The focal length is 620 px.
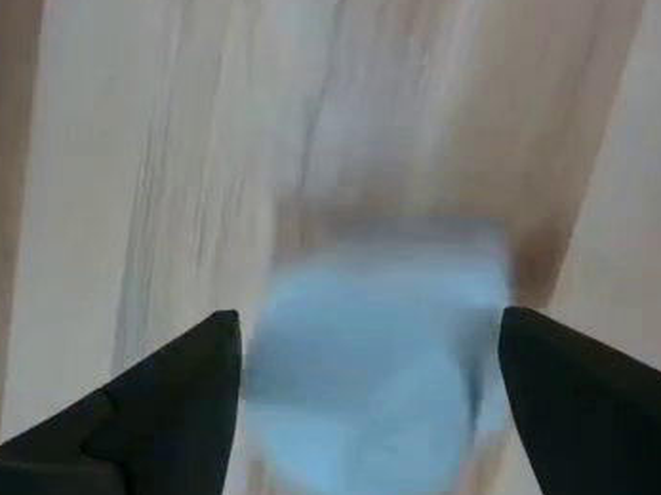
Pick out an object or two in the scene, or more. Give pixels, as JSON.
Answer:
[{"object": "white cap", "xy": [374, 379]}]

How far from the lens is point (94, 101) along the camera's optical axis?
19.6 centimetres

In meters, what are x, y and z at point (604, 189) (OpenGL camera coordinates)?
(0.071, 0.015, -0.160)

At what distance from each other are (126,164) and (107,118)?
0.016m

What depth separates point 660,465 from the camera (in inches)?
2.61

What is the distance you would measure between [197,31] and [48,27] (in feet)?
0.177

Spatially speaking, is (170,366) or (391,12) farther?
(391,12)

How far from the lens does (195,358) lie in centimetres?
8.4

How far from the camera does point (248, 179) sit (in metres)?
0.186

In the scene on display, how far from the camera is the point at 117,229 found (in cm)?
20.1

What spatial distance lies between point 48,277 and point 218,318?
0.442 ft

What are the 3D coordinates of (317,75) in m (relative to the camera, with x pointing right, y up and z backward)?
(-0.004, 0.049, -0.175)

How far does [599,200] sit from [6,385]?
0.686ft

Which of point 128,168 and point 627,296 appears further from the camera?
point 128,168

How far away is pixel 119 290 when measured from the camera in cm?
20.4

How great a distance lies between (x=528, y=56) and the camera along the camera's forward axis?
0.160 meters

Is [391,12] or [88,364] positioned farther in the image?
[88,364]

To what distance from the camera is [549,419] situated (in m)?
0.089
